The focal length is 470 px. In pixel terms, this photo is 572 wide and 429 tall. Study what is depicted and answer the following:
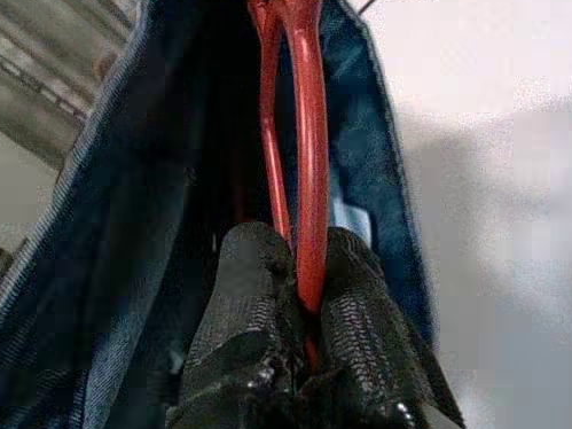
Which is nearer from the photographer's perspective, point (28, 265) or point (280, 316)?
point (280, 316)

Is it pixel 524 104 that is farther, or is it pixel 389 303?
pixel 524 104

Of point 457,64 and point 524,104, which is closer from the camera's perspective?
point 524,104

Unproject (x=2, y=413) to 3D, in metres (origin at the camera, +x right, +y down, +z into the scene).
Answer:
(-0.072, 0.051, 0.115)

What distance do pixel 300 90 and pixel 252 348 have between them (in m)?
0.037

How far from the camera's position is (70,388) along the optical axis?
0.431 feet

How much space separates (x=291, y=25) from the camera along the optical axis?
0.070m

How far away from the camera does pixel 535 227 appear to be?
235 mm

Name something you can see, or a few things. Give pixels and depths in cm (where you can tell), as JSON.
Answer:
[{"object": "red hanger", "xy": [305, 100]}, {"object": "jeans", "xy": [118, 216], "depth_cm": 13.5}]

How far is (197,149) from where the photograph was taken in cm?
14.9

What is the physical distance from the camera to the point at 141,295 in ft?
0.478

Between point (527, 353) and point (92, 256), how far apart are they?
177 mm

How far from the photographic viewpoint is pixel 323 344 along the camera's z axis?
0.065 m

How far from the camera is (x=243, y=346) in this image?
0.197 feet

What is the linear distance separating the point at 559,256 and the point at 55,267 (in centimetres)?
20.9

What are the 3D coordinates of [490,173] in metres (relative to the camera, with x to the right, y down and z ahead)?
(0.117, -0.024, 0.275)

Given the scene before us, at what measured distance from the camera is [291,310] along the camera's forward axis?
0.067 m

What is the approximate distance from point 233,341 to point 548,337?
0.183 meters
